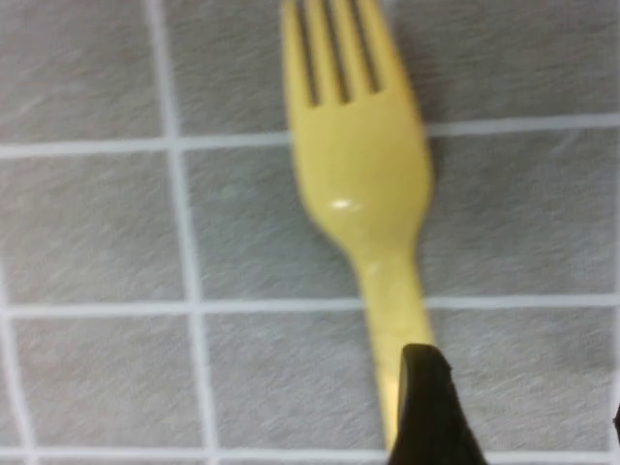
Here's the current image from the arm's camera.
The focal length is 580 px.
Prompt: I need the actual distance from the yellow fork near (362, 185) to the point at (613, 398), not the on-screen one. Give it in centimeters.
Response: Going straight from the yellow fork near (362, 185) to the point at (613, 398) covers 8.7 centimeters.

Prompt: what is distance between the point at (396, 49) and the point at (504, 107)
Give it in centimeters.
Response: Measured point to point, the point at (396, 49) and the point at (504, 107) are 2.9 centimeters apart.

Prompt: What is the Euclidean distance between the point at (360, 229) and the point at (203, 433), in centimeters?
Response: The point at (203, 433) lies at a distance from the point at (360, 229) of about 7.7 centimeters.

Prompt: the camera and the point at (504, 107) less than 20 centimeters apart?
Response: Yes

Prompt: Tell me the distance from the viewpoint to the point at (396, 49). Give it in centimeters.
Response: The point at (396, 49) sits 14.1 centimeters from the camera.

Prompt: Check whether the distance from the camera to the point at (203, 433) exceeds 30 centimeters.
Response: No

Prompt: Can you tell how far the yellow fork near (362, 185) is from the camera, in centimeters?
Response: The distance from the camera to the yellow fork near (362, 185) is 13.3 centimeters.

